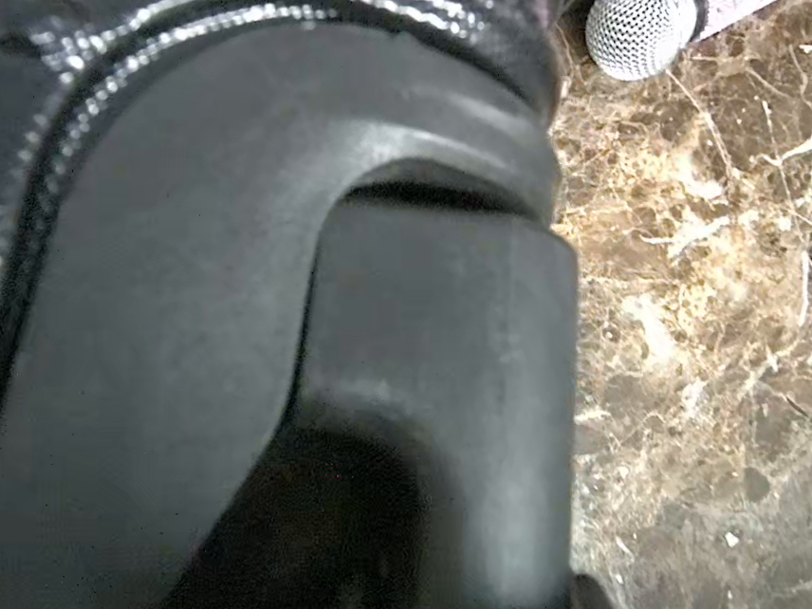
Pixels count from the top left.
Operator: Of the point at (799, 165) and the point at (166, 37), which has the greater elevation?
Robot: It's the point at (166, 37).
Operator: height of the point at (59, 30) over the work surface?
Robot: Its height is 8.7 inches.
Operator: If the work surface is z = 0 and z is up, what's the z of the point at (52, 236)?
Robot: It's 8.6 inches up.
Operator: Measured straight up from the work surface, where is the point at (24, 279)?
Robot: It's 8.5 inches up.
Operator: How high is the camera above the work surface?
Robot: The camera is at 11.1 inches.
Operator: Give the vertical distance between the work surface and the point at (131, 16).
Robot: Its height is 8.7 inches.
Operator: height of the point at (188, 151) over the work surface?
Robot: It's 8.6 inches up.
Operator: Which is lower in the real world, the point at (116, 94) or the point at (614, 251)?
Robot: The point at (614, 251) is lower.
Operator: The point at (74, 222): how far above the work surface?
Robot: Its height is 8.6 inches.
